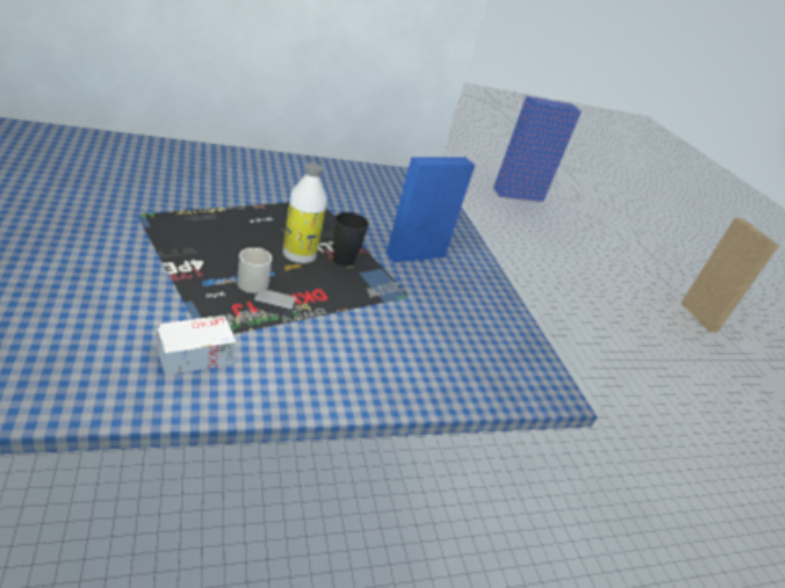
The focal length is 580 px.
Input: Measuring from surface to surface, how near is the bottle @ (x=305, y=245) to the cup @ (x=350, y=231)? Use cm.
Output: ~2.1 cm
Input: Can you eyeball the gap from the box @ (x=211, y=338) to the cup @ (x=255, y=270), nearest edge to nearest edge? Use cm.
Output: ~12.8 cm
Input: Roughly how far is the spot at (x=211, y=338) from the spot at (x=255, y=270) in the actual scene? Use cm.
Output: ~18.6 cm
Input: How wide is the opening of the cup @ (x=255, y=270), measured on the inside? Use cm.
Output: ~5.0 cm
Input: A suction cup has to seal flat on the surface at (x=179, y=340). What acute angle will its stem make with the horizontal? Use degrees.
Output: ~89 deg
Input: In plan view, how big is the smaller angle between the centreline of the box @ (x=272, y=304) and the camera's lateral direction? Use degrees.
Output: ~7 deg
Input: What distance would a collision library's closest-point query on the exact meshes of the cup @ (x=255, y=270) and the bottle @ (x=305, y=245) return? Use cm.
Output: ~8.5 cm
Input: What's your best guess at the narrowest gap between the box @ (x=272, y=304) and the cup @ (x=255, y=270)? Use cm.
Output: ~1.5 cm
